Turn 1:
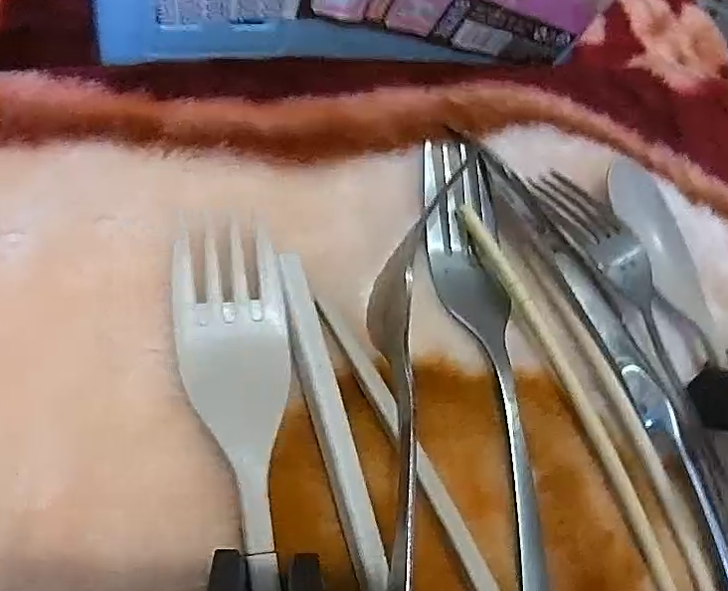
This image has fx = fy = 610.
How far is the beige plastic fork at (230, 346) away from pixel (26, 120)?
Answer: 8.7 cm
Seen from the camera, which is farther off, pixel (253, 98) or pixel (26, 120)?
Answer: pixel (253, 98)
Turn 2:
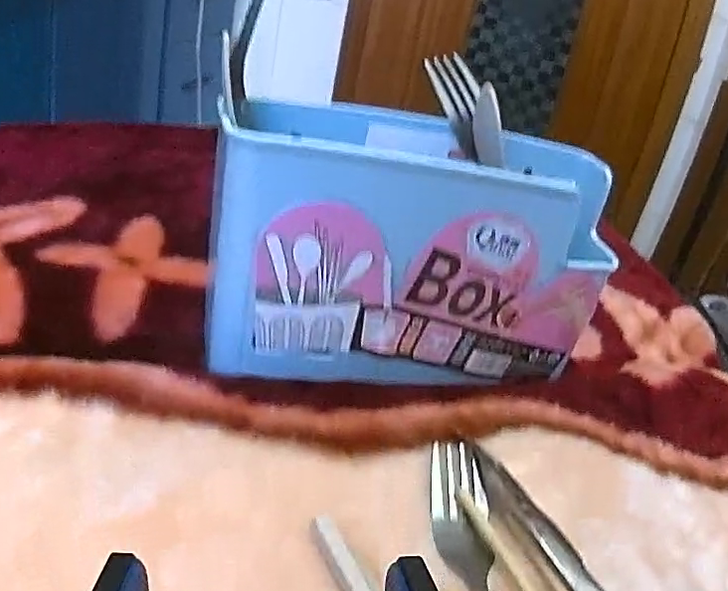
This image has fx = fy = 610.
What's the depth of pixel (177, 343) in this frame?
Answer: 26.7 cm
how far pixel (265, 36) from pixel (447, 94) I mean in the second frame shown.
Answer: 141.0 cm
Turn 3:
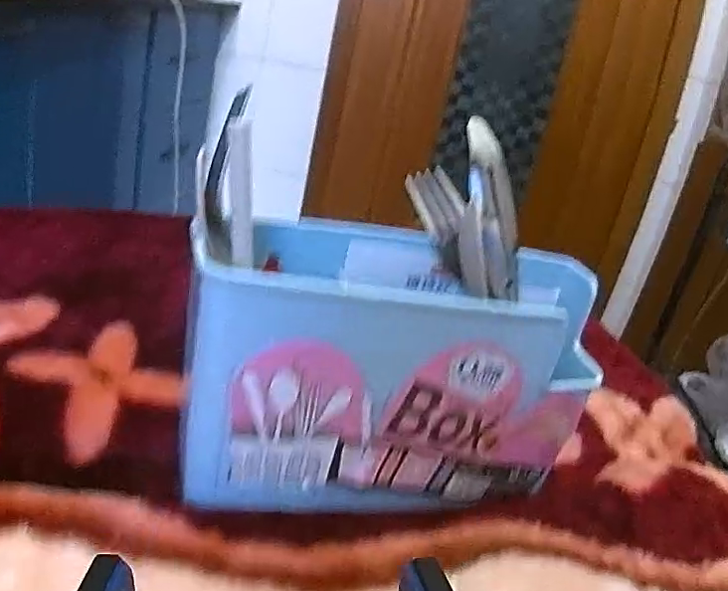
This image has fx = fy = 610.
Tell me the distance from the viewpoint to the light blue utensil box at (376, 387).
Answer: 23.0 cm
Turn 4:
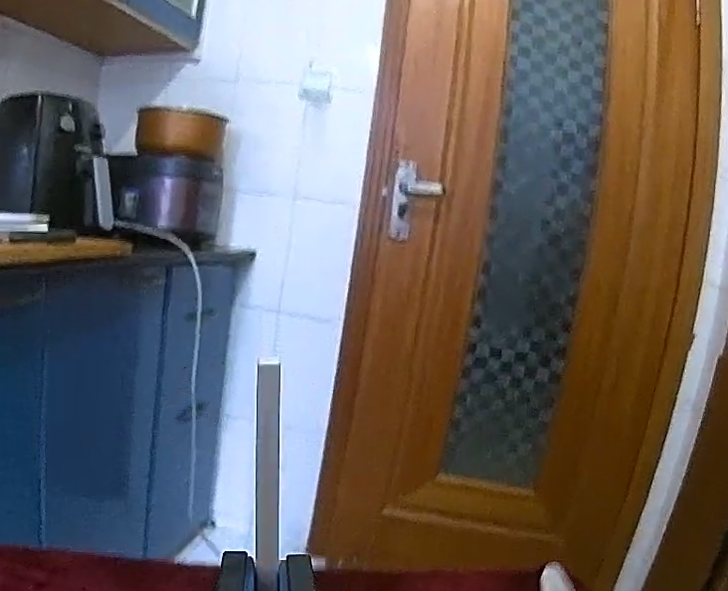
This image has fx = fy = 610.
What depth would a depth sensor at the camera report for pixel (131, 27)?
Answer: 130.6 cm
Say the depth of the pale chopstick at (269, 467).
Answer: 12.7 cm
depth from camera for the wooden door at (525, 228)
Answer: 140.1 cm
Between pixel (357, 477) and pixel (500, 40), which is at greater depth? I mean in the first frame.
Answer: pixel (500, 40)
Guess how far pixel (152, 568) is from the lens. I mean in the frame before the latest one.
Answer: 19.8 cm
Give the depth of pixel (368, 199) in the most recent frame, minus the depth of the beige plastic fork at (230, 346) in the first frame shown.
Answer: 130.8 cm
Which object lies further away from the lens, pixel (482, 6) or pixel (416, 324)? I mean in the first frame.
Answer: pixel (482, 6)
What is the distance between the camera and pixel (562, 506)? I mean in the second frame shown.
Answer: 23.3 cm
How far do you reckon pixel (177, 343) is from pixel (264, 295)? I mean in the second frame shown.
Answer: 5.4 cm
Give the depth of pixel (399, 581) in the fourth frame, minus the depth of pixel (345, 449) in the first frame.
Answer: 34.1 cm
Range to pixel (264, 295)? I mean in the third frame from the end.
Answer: 24.2 cm
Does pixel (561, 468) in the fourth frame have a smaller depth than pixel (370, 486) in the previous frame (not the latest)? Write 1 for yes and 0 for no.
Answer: 0
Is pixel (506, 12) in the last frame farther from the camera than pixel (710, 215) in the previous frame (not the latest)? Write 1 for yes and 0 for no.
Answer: 1
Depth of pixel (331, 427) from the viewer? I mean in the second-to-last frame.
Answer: 23.4 cm
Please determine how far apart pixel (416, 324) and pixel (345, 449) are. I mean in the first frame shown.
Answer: 4.0 cm
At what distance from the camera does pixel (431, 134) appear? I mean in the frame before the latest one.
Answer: 146.0 cm
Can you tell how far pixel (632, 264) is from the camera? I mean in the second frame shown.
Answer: 48.1 cm
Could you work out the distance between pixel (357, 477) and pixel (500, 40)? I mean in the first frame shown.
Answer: 16.7 cm
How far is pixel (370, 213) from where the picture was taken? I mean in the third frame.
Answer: 155.1 cm
